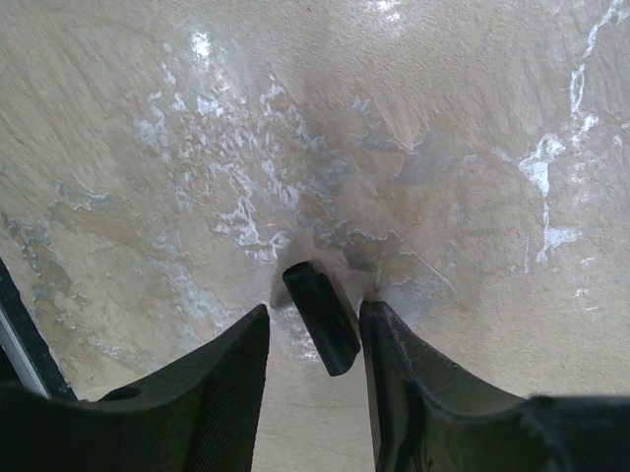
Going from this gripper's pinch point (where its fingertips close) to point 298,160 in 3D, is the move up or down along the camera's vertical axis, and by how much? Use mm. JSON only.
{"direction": "up", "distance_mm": 50}

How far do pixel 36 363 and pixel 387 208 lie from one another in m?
0.181

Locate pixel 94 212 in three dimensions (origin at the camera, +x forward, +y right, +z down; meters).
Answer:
(0.156, -0.078, -0.008)

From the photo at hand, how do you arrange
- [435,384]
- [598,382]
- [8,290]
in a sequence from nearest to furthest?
[435,384] → [598,382] → [8,290]

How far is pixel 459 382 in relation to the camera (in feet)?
0.260

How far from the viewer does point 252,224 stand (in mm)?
146

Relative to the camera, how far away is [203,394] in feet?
0.245

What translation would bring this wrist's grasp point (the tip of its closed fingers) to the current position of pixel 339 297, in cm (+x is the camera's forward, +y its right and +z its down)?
(0.2, 0.6, -0.4)

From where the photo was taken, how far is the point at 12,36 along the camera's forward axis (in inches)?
5.46

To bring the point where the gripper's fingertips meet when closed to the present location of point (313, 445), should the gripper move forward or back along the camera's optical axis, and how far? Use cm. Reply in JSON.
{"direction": "forward", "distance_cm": 2.8}

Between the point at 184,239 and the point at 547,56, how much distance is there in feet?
0.421

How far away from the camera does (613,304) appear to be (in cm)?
13.3

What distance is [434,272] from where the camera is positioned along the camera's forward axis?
5.53 inches

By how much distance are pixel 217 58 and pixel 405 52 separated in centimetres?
5.6

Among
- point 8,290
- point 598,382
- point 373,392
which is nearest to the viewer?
point 373,392

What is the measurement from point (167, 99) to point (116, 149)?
0.085 feet

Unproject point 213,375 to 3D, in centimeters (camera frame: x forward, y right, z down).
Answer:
(8.5, -2.0, 2.8)

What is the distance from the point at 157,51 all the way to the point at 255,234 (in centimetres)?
6.4

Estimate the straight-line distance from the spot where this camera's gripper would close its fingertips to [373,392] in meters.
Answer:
0.037

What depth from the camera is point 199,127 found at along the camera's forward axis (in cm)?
13.8

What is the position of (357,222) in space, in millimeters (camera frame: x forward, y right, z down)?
(139, 14, -4)

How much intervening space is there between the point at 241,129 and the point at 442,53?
0.064 metres

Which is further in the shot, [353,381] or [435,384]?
[353,381]

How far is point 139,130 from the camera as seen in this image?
0.142 meters

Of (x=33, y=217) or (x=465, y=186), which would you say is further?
(x=33, y=217)

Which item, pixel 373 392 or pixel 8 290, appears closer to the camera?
pixel 373 392

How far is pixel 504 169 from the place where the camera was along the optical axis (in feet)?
0.410
